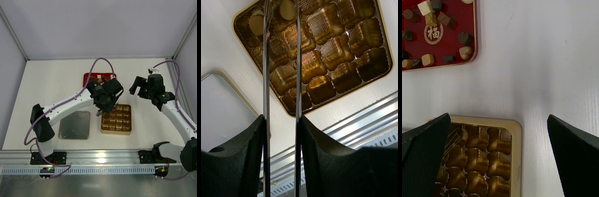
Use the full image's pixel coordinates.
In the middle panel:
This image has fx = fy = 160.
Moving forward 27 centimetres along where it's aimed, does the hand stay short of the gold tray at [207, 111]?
No.
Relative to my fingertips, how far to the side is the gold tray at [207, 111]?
15.6 centimetres left.
